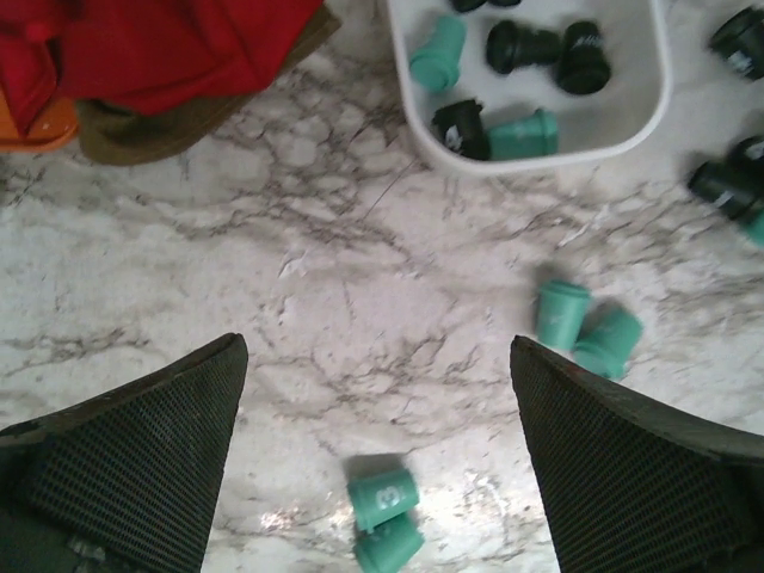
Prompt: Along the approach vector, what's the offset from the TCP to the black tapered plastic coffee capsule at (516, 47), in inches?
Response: 9.6 in in the pointing direction.

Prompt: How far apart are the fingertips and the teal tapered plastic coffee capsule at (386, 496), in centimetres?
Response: Something like 19.0 cm.

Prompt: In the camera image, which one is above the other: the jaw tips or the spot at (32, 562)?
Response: The jaw tips appear above the spot at (32, 562) in the camera image.

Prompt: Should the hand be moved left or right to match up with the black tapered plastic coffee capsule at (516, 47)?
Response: Should be right.

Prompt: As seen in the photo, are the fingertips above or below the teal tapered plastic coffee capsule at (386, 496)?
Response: The fingertips appear above the teal tapered plastic coffee capsule at (386, 496) in the photo.

